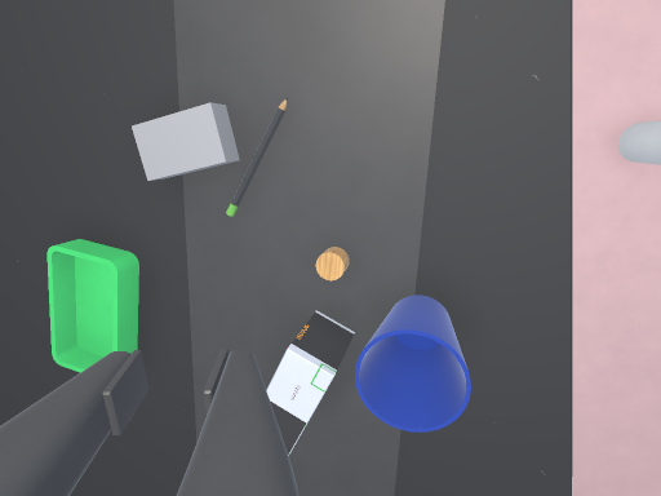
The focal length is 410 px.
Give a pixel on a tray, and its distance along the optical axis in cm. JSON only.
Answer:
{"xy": [92, 302], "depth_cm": 48.0}

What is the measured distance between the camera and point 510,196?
338mm

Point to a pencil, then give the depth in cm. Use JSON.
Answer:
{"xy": [257, 158], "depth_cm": 37.7}

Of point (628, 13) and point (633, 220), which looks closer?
point (628, 13)

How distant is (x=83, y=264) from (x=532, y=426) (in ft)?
1.638

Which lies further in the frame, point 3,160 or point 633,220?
point 633,220

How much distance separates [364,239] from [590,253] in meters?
0.912

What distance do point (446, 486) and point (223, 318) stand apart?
0.287 metres

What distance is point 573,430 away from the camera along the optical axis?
116.4 centimetres

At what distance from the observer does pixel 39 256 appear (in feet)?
1.602

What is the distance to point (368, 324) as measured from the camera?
0.397 metres

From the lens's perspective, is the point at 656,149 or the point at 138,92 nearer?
the point at 138,92

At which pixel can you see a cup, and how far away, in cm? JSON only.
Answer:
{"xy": [415, 368], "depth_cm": 36.1}

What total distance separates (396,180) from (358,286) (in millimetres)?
105

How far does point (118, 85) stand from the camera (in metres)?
0.406

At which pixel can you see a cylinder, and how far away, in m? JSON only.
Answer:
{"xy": [332, 264], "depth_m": 0.369}

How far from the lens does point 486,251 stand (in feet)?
1.159

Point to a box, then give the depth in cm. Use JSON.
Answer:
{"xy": [306, 373], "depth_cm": 33.3}

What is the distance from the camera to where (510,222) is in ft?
1.124

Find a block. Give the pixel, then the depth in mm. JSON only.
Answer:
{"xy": [186, 141], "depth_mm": 371}

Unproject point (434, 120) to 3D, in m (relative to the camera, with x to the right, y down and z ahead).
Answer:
(0.085, -0.105, 0.338)

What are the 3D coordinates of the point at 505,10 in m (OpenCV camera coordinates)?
(0.130, -0.177, 0.307)

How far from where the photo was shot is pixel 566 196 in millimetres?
327
